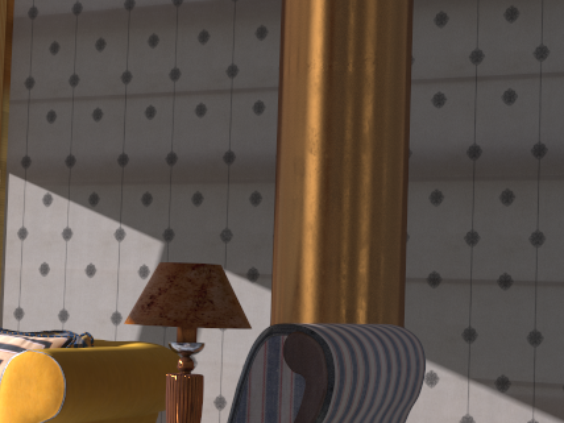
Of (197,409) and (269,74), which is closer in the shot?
(197,409)

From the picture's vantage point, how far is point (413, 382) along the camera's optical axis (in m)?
2.92

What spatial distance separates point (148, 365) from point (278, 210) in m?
0.90

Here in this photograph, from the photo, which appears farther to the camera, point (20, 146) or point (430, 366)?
point (20, 146)

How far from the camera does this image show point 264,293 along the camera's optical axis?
6.24m

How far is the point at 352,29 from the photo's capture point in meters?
4.29

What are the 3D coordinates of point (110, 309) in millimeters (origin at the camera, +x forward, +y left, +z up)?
(6565, 975, -553)

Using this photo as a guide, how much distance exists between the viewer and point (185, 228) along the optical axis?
21.1 ft

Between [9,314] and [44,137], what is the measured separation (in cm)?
107

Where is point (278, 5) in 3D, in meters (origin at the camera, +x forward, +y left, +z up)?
(6.36, 0.02, 1.11)

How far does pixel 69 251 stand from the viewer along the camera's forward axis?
670 centimetres

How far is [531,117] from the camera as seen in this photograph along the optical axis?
5826mm

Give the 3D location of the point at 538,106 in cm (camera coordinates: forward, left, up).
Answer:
(582, -123, 51)

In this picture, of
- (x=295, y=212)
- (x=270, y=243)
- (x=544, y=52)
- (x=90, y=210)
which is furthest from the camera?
(x=90, y=210)

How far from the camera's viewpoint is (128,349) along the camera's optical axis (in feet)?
15.6

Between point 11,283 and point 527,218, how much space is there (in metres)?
2.99

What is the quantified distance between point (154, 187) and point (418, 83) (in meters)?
1.57

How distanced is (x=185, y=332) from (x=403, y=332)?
1.23 m

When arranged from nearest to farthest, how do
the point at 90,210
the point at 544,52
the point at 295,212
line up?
the point at 295,212 → the point at 544,52 → the point at 90,210

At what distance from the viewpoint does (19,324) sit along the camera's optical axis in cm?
678

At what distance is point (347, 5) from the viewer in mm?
4293

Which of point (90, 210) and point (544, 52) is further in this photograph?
point (90, 210)

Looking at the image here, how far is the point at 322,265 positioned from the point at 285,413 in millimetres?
1871
